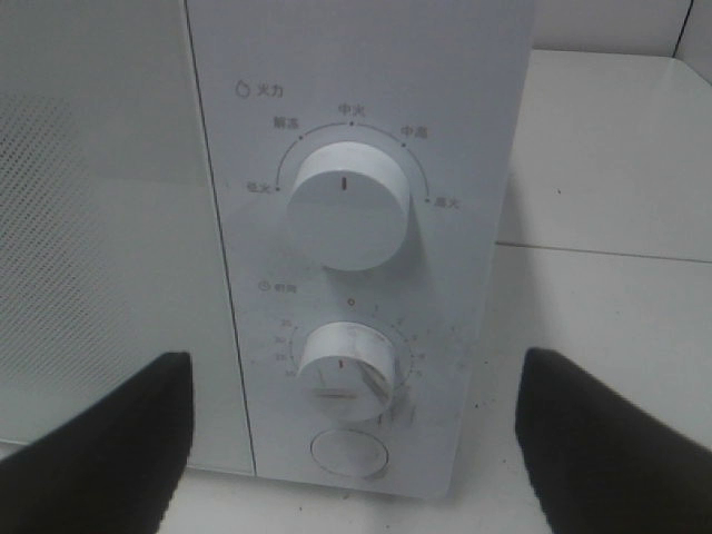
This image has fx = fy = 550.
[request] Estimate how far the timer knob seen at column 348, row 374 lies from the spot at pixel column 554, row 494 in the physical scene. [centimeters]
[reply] It's about 10.4cm.
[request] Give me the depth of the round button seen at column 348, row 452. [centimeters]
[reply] Maybe 25.3cm.
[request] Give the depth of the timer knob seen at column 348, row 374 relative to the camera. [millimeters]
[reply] Its depth is about 200mm.
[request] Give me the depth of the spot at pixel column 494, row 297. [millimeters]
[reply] Close to 422mm.
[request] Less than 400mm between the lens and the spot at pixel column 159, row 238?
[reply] yes
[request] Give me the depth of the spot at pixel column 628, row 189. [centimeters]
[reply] It's roughly 56.4cm from the lens.
